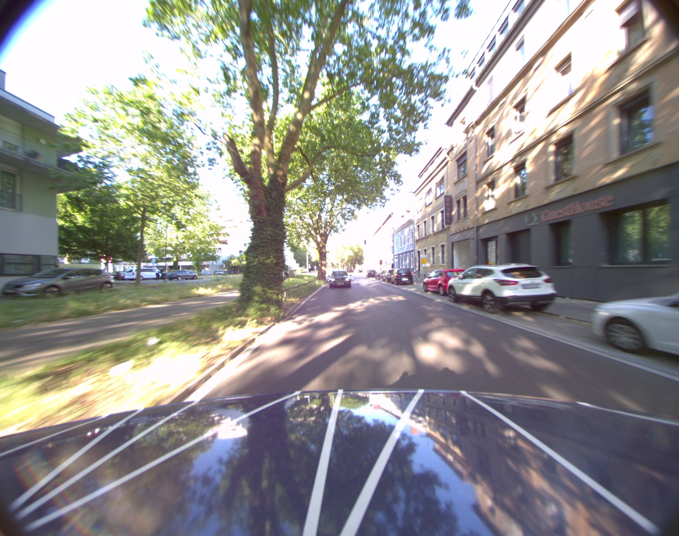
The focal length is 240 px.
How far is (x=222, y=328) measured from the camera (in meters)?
6.06

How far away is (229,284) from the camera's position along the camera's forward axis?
60.9 feet

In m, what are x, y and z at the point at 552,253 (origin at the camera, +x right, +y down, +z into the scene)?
(9.64, -0.80, 10.89)

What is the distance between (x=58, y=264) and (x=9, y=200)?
4638 mm

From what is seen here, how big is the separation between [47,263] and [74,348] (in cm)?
1995

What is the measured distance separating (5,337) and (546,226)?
1789 cm

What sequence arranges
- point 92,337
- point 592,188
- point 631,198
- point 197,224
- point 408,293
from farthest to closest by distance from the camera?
point 197,224 > point 408,293 > point 592,188 > point 631,198 > point 92,337

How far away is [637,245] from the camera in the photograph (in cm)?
825

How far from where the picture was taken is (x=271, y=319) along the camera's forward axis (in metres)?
6.91

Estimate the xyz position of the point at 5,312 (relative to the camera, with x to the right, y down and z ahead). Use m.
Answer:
(-9.27, 1.14, 6.59)

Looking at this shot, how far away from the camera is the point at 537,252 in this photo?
11.6 meters

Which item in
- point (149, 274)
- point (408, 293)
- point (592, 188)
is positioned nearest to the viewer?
point (592, 188)

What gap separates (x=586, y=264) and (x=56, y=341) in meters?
16.0

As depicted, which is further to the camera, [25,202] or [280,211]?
[25,202]

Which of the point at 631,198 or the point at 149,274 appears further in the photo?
the point at 149,274

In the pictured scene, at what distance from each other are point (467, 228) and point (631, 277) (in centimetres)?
1066

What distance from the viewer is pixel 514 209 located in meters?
13.2

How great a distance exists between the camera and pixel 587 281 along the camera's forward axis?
919 cm

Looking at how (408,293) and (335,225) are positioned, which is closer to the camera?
(408,293)

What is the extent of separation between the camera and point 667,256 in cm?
705

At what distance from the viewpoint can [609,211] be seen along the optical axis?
8.38 metres

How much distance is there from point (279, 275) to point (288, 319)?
1528 millimetres

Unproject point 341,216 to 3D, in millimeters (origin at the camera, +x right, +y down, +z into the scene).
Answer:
(72, -7438, 32821)
